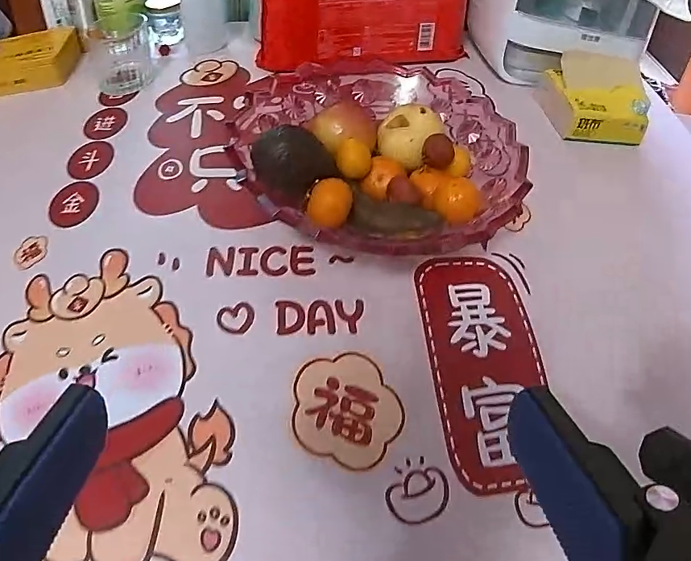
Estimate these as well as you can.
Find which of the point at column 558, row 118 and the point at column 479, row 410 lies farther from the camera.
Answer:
The point at column 558, row 118
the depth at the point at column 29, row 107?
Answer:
Around 52.7 cm
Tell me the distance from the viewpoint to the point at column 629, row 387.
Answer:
Around 37.4 cm
